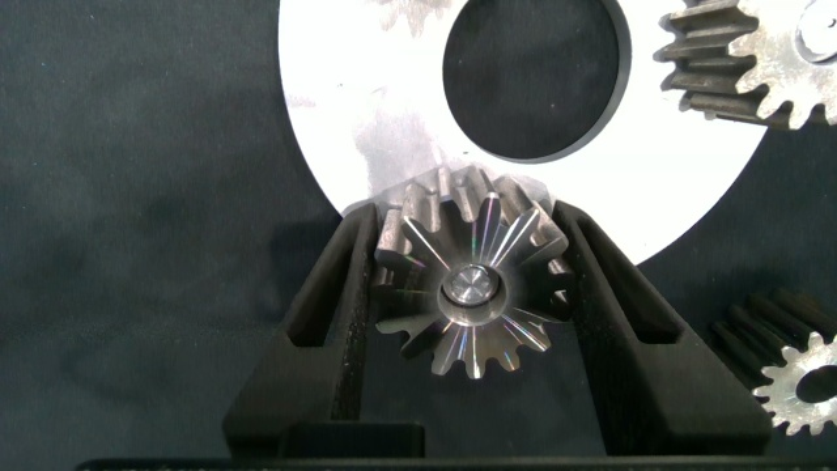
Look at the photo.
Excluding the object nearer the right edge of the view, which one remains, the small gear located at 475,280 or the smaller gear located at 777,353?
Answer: the small gear
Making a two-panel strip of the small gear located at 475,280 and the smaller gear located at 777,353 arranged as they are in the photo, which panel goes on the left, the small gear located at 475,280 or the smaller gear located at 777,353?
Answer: the small gear
